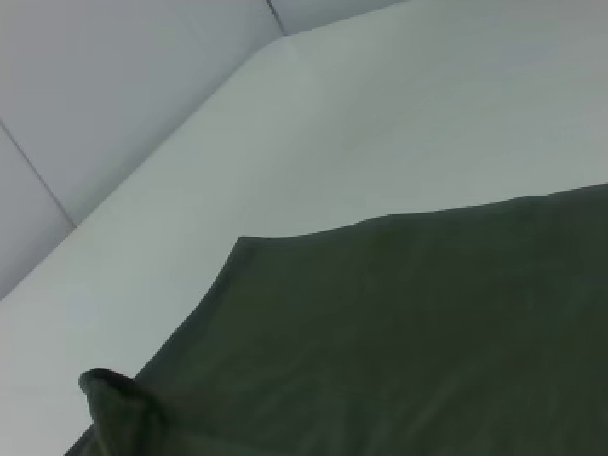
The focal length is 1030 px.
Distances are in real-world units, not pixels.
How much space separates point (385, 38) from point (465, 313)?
53.2 centimetres

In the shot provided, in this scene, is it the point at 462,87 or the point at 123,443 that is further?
the point at 462,87

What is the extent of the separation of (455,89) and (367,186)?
13.2 centimetres

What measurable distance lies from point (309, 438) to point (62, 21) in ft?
2.15

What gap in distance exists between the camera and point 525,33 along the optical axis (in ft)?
2.87

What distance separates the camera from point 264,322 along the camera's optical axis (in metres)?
0.68

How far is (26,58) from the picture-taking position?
103.1 centimetres

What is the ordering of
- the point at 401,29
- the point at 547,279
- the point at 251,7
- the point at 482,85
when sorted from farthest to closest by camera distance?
the point at 251,7 > the point at 401,29 > the point at 482,85 > the point at 547,279

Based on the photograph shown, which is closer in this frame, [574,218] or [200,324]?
[574,218]

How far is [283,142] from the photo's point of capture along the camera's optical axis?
3.111 ft

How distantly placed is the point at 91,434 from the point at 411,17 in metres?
0.59

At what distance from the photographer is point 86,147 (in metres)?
1.08

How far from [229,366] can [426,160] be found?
0.23 metres

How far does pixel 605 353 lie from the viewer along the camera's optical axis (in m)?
0.49

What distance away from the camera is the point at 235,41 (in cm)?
122.4

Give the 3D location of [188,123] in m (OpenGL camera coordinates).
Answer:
(-0.129, 0.117, -1.155)

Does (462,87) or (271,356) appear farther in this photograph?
(462,87)

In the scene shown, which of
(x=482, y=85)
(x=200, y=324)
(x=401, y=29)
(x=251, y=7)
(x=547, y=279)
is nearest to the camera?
(x=547, y=279)

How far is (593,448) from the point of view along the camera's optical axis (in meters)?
0.44

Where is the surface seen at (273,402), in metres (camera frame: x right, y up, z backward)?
(-0.018, -0.101, -0.592)

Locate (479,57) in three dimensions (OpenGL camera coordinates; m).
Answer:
(0.149, 0.145, -0.882)

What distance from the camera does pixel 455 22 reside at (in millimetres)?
985

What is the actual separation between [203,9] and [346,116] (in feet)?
1.12
